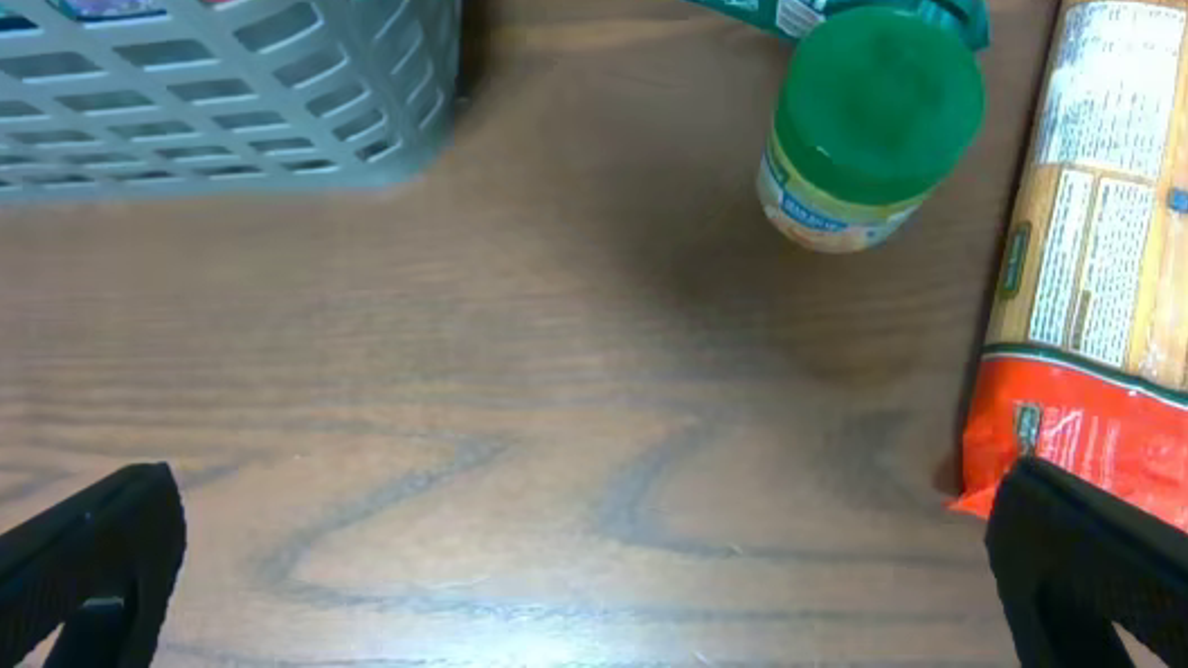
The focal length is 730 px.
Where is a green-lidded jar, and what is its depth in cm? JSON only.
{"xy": [880, 102], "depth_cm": 24.2}
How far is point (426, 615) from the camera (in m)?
0.281
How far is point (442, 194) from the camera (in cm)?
33.6
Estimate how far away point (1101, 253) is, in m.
0.272
